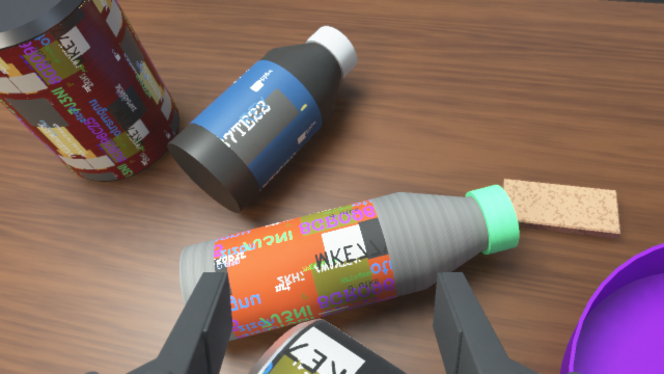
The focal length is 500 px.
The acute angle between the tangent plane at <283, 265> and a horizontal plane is 15°.
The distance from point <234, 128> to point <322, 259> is 8.0 centimeters.
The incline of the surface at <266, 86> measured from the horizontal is 9°.
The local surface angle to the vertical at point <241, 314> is 35°.
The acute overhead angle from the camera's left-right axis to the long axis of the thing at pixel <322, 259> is 13°.
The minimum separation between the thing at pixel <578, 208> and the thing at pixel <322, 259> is 0.6 centimeters.
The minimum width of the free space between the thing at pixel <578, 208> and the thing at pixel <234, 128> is 9.8 centimeters.
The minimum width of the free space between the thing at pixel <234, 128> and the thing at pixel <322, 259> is 1.8 centimeters.
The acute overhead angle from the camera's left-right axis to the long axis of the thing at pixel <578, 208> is 11°.
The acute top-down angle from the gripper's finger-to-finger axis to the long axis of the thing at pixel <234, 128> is 51°.
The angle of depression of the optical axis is 59°.
